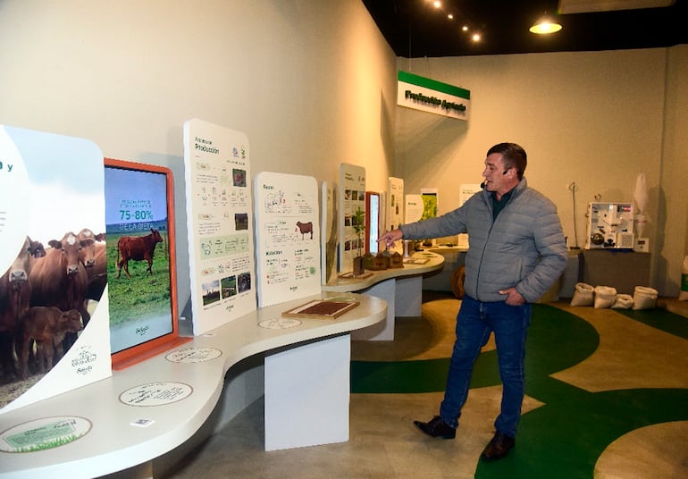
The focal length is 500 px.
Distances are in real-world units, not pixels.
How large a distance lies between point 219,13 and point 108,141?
1.10 metres

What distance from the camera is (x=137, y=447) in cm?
110

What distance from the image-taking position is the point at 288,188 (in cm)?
270

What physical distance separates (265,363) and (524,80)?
684 centimetres

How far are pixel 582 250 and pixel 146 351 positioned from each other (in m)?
6.90

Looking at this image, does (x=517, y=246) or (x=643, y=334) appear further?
(x=643, y=334)

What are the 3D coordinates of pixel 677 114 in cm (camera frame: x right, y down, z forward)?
(489, -183, 730)

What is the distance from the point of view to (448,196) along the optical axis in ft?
27.0

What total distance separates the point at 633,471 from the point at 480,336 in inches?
40.2

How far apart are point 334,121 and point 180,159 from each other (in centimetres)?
239

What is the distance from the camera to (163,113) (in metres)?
2.27

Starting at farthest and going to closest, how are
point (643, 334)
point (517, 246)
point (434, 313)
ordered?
point (434, 313)
point (643, 334)
point (517, 246)

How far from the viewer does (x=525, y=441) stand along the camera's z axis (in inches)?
114

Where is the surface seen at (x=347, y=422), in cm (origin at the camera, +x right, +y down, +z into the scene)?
(2, 104, 283)

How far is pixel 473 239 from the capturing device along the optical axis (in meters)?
2.79

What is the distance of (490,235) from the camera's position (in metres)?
2.66

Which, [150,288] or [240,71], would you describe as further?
[240,71]

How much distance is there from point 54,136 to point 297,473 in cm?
193

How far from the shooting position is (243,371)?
3.19 meters

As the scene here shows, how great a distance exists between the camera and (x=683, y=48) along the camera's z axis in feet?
23.7

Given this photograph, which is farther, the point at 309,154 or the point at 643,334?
the point at 643,334

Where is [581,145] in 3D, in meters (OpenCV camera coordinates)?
(3.66, -1.45, 7.69)

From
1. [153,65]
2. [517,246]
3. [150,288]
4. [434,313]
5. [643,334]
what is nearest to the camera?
[150,288]
